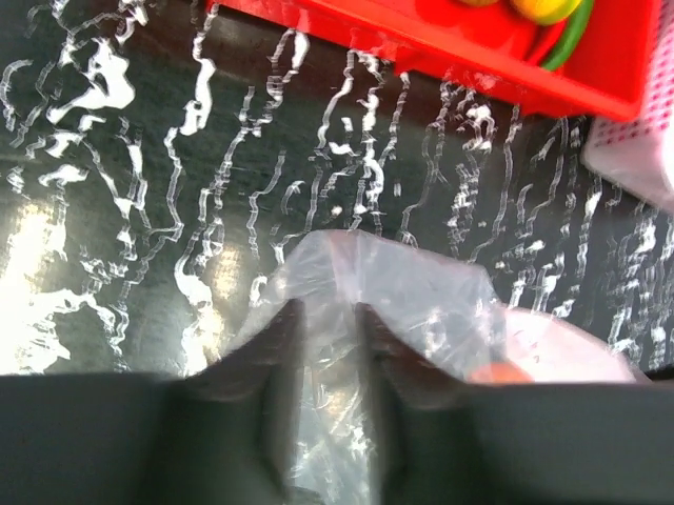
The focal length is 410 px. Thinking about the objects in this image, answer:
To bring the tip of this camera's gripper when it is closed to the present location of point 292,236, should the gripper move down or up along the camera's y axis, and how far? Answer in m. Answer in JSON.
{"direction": "up", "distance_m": 0.035}

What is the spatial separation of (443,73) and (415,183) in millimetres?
91

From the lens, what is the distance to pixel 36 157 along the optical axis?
0.236 meters

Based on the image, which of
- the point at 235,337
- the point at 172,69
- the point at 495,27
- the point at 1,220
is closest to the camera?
the point at 1,220

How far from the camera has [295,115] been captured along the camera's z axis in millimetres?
301

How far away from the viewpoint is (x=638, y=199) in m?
0.501

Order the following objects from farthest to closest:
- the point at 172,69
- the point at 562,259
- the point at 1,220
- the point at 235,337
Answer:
the point at 562,259 > the point at 235,337 > the point at 172,69 > the point at 1,220

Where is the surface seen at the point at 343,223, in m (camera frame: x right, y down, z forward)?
(0.004, -0.026, 0.328)

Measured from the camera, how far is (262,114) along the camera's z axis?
0.291 meters

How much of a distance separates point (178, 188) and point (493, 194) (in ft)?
0.931

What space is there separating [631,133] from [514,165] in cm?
10.7

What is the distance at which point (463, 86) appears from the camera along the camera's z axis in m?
0.367

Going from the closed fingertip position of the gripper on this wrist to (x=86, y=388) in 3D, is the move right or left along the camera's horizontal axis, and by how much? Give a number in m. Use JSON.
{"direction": "left", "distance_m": 0.019}

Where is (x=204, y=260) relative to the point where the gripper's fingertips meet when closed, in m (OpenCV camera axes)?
(-0.091, -0.017, 0.135)

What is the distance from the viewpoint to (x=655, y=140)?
35.1 cm

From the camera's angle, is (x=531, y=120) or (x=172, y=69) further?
(x=531, y=120)

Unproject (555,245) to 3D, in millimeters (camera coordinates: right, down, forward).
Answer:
(234, -12, 441)

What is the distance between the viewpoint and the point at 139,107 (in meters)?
0.257

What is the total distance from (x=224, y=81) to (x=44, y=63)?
0.102 metres

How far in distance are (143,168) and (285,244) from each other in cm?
10.8

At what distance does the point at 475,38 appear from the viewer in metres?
0.362

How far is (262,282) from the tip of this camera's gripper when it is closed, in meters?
0.164

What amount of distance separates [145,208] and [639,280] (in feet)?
1.880

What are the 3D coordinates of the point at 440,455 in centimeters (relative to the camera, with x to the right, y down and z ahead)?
(1.1, 2.1, 4.2)

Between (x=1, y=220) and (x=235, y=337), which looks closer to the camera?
(x=1, y=220)

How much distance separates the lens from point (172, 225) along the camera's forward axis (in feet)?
0.893
